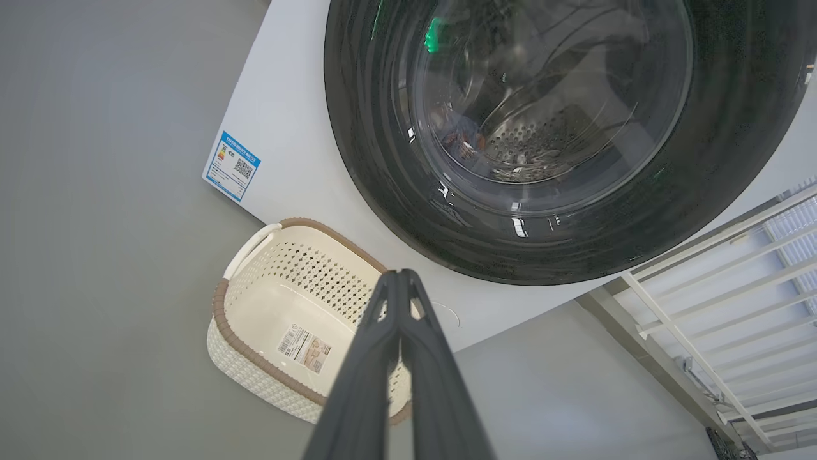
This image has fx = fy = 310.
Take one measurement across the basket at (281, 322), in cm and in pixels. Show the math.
Physical size ≈ 23.0 cm
Edges: (250, 391), (325, 225)
Size in the image = √((325 − 250)² + (391 − 225)²) = 182 px
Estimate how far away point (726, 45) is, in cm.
25.8
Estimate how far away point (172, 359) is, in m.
0.376
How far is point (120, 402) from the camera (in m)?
0.325
